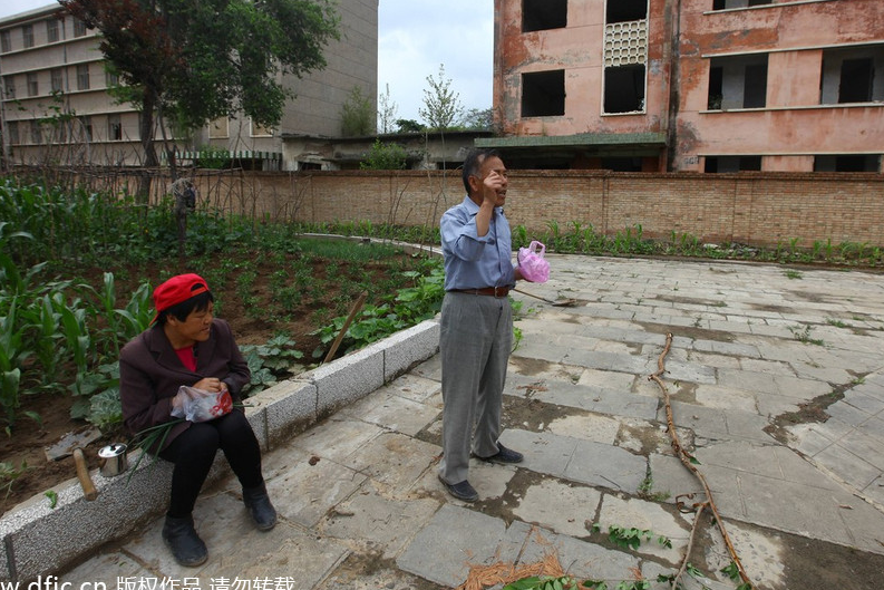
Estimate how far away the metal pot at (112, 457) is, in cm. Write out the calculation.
Opposite edges: (113, 444), (113, 477)
Real size ≈ 13.8 cm
Size in the image = 477 − 444 = 33 px
Focal length ≈ 500 px
Distance = focal length × real size ÷ size in the image = 500 × 13.8 ÷ 33 = 209.1 cm
